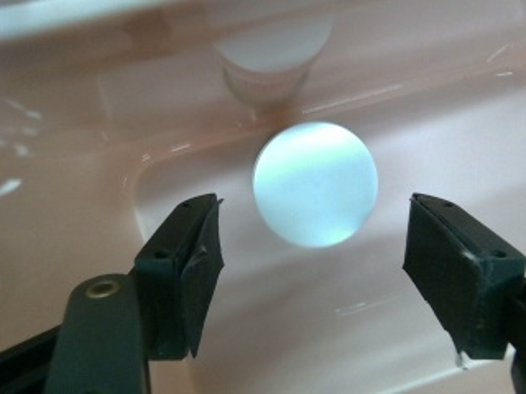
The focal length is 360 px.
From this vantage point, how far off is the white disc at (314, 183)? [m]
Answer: 0.111 metres
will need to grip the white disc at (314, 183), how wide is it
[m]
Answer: 0.039 metres
